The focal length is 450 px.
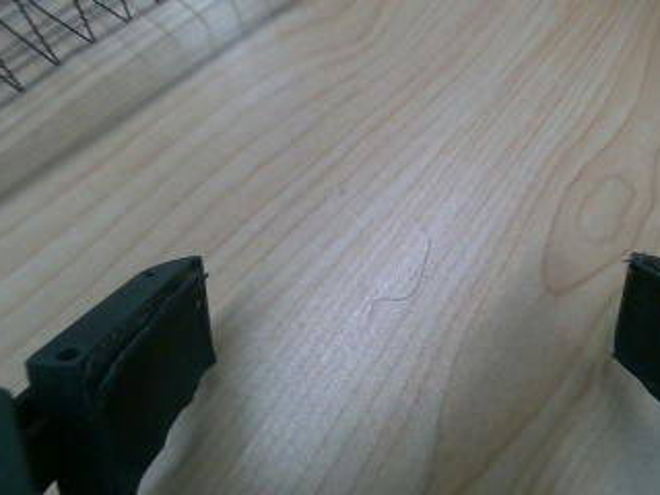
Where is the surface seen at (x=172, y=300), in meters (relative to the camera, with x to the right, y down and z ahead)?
(-0.026, 0.009, 0.076)

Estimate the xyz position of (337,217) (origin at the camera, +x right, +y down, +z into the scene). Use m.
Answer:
(0.002, -0.008, 0.118)

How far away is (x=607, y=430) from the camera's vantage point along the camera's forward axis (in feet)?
0.298

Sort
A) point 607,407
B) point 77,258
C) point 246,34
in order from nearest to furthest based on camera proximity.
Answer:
point 607,407, point 77,258, point 246,34

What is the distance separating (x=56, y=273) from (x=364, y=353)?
0.078 meters

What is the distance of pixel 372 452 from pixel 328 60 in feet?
0.383

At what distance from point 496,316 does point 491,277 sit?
1.0 cm

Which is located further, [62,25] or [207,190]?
[62,25]

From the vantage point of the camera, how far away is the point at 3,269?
11.6 cm

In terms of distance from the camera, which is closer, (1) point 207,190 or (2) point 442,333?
(2) point 442,333

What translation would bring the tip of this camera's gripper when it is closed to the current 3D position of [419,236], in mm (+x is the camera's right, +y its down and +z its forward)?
(5, -10, 2)

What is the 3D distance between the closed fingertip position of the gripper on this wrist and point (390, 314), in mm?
12

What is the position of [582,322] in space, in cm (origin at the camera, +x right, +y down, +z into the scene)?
(6.0, 1.8, 10.2)

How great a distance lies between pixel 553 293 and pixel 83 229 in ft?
0.394

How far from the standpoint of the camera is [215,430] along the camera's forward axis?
96 millimetres

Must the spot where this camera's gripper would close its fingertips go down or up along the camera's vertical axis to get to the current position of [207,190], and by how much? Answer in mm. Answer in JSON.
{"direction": "up", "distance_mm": 23}

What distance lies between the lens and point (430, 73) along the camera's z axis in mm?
142

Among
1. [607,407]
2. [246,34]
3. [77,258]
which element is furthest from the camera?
[246,34]

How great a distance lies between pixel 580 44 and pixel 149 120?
0.142 m

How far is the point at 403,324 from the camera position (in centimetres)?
10.4

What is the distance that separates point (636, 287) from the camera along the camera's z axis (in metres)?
0.078

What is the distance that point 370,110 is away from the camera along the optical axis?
135 millimetres

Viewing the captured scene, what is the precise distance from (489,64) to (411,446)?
0.119m

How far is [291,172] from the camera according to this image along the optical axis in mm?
126

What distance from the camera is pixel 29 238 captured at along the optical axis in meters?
0.120

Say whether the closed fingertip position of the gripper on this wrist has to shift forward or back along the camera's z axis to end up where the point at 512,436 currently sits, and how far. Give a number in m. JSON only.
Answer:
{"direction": "back", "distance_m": 0.021}
